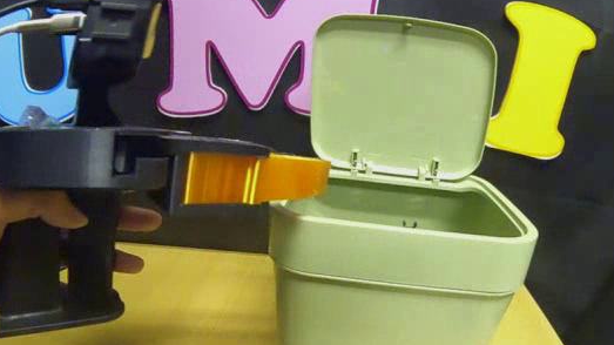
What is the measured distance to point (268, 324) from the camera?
0.49m

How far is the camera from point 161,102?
57.6 centimetres

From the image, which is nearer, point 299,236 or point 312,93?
point 299,236

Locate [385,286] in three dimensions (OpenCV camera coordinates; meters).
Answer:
(0.052, 0.083, 0.232)

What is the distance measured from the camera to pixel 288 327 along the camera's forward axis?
26.6cm

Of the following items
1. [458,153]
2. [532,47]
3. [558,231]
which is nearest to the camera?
[458,153]

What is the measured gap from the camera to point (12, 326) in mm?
124

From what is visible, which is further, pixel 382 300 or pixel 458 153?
pixel 458 153

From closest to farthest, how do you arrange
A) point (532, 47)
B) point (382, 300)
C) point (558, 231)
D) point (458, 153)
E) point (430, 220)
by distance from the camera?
point (382, 300)
point (458, 153)
point (430, 220)
point (532, 47)
point (558, 231)

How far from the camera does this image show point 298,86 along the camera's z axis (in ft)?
1.80

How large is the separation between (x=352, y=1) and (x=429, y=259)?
0.44 metres

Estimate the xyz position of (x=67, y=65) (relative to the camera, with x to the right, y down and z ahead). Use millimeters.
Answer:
(-395, -241, 528)

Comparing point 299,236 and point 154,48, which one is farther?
point 154,48

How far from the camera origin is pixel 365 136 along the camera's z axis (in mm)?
403

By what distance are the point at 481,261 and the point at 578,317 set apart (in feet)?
2.40

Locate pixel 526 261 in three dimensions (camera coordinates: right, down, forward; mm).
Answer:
(150, 59, 218)

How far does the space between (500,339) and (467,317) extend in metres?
0.34

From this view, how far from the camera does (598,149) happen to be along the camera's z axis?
1.686 ft

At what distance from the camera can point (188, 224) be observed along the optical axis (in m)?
0.71

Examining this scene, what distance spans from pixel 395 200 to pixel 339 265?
201mm

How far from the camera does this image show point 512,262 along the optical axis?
0.704 ft

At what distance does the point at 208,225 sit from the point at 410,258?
54.4 cm

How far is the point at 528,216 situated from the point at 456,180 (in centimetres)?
31.2
